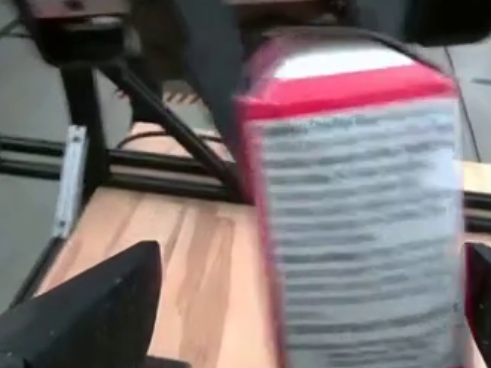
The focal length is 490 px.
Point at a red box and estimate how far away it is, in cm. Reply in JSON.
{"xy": [345, 106], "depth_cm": 8.3}
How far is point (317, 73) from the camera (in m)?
0.088
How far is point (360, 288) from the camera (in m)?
0.089
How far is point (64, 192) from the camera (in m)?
0.671
